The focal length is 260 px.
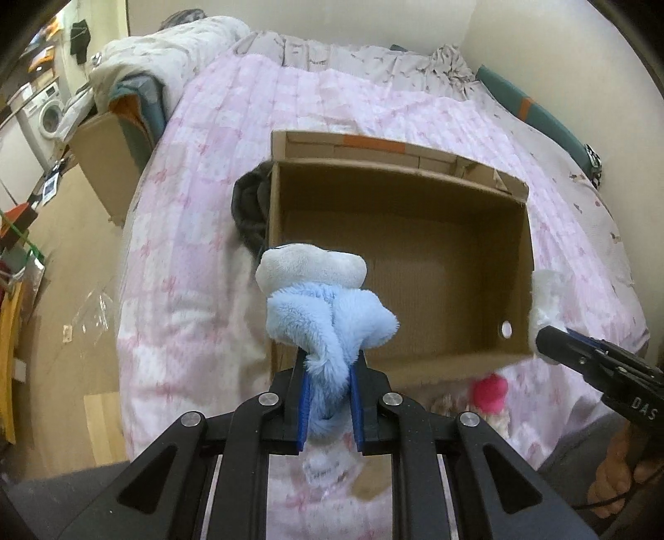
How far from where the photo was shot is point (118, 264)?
298 millimetres

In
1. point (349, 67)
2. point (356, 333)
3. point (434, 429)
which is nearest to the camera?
point (434, 429)

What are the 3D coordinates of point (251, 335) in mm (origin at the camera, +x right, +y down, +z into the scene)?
(-86, 58, 269)

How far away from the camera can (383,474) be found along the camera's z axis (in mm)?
205

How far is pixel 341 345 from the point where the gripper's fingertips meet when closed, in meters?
0.03

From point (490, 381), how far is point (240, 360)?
0.28m

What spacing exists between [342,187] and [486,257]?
0.22 metres

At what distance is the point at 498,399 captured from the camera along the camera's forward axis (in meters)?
0.23

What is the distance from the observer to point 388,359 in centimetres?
26.7

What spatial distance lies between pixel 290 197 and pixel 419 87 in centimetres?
101.7

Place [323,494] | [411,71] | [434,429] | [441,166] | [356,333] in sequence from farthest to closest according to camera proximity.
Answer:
[411,71] → [441,166] → [323,494] → [356,333] → [434,429]

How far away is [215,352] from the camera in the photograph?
0.789 feet

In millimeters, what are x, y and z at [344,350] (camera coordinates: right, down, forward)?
(6, 27, 99)

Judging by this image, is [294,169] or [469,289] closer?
[294,169]

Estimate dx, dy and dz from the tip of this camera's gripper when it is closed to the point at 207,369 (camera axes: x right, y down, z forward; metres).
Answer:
(-0.125, 0.055, 0.101)

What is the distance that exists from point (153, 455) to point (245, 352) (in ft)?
0.69

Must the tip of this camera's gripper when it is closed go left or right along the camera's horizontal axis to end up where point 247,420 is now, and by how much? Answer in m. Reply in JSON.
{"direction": "left", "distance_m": 0.024}

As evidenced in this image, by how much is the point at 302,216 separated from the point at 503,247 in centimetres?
25.6

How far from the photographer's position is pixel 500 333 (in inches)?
10.76

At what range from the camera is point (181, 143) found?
0.34 meters

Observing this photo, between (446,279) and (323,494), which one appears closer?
(323,494)

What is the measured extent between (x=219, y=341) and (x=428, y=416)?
0.24m

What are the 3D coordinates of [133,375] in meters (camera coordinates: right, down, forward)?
(-0.231, 0.110, 0.222)

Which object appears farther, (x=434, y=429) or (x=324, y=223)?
(x=324, y=223)

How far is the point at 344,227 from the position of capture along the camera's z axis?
0.973 feet

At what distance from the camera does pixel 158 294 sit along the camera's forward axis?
26.2cm

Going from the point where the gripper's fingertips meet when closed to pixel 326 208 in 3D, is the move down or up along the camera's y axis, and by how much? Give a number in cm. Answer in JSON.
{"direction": "up", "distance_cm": 12.0}
